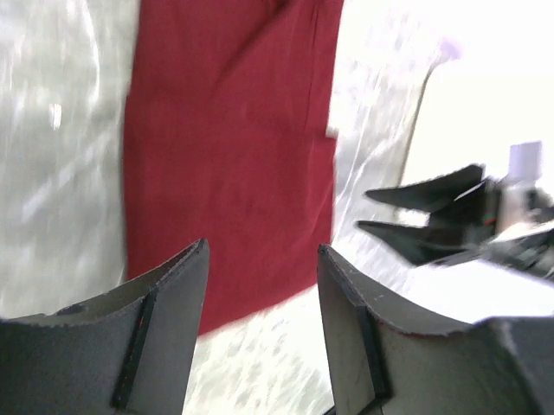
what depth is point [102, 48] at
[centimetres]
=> 22.6 cm.
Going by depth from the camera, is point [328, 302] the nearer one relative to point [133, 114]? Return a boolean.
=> True
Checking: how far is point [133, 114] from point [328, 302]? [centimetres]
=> 20.5 cm.
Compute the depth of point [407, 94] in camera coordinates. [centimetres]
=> 58.9 cm.
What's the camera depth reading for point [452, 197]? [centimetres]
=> 33.2 cm.
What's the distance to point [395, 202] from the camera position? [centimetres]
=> 37.2 cm.
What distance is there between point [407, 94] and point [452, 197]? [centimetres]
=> 32.5 cm.
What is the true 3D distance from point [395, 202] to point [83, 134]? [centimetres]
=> 30.2 cm.
